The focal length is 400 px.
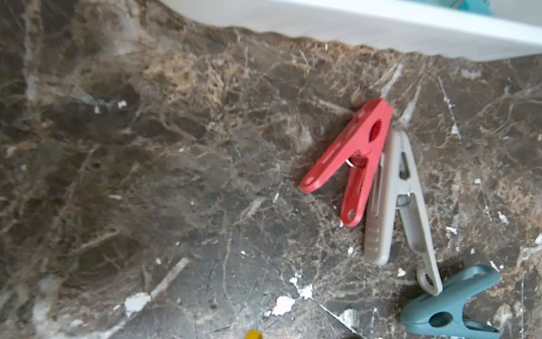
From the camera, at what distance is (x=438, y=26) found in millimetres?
128

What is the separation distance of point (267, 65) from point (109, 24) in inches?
2.62

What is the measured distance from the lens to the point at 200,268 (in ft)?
0.531

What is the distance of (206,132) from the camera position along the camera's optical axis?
0.162m

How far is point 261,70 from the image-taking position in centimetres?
17.2

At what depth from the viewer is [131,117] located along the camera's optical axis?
14.8 centimetres

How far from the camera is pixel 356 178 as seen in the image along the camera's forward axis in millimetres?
189

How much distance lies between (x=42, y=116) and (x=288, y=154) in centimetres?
9.9

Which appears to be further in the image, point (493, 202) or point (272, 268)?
point (493, 202)

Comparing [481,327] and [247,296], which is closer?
[247,296]

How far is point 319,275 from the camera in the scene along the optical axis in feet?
0.618

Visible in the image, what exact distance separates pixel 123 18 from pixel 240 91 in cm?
5.3

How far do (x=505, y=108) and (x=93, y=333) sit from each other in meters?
0.243

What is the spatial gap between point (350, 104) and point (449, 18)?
0.231 feet

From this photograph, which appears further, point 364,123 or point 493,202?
point 493,202

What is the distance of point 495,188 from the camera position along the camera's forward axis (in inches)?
9.52

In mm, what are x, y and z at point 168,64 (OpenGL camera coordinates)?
(-41, 39, -154)

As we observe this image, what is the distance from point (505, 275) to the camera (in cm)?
24.8

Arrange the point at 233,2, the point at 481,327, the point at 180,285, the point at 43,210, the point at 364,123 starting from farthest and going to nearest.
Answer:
1. the point at 481,327
2. the point at 364,123
3. the point at 180,285
4. the point at 43,210
5. the point at 233,2

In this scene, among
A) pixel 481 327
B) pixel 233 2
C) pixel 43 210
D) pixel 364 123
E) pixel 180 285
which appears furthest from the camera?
pixel 481 327

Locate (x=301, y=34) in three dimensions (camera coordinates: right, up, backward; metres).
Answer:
(0.012, 0.052, -0.162)

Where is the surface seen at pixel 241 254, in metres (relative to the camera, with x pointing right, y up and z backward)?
(-0.013, -0.033, -0.170)

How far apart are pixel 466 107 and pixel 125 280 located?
0.641 ft
